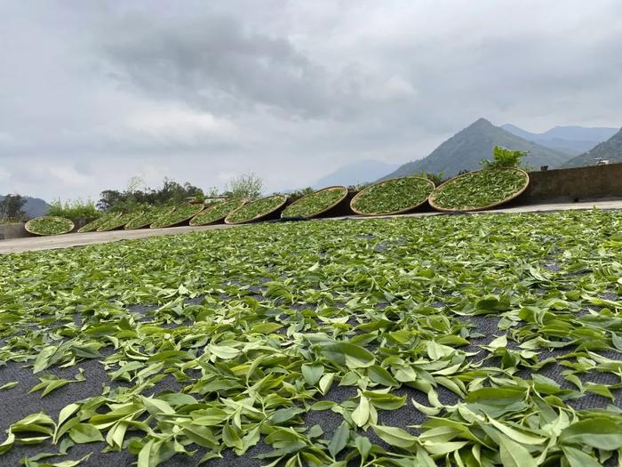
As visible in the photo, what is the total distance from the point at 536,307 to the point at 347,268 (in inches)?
37.5

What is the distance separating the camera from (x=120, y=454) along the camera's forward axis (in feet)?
2.31

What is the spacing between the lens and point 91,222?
517 inches

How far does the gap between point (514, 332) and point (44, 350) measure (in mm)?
1320

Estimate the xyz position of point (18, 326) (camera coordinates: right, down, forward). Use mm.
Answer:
(-1091, 348, 1475)

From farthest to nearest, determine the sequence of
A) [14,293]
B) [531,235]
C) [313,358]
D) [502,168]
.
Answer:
[502,168], [531,235], [14,293], [313,358]

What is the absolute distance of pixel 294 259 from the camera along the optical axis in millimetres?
2430

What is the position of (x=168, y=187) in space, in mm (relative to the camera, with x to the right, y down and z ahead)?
(-11277, -3654, 31281)

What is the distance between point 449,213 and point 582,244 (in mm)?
3704

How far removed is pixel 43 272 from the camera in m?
2.76

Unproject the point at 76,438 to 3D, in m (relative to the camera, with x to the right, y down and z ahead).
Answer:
(-0.44, 0.39, 0.75)

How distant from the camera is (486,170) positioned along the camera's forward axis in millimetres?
7125

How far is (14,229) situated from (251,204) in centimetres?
755

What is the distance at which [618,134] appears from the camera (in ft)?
115

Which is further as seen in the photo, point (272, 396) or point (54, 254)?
point (54, 254)

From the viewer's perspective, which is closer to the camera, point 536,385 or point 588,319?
point 536,385

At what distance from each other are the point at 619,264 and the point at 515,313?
2.46 ft

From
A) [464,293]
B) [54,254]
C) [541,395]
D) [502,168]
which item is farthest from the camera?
[502,168]

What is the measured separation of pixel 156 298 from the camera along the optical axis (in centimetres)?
174

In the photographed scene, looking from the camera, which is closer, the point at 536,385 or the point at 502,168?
the point at 536,385

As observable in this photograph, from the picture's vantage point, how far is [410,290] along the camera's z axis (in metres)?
1.50

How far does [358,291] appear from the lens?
1.60m

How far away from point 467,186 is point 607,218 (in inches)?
147
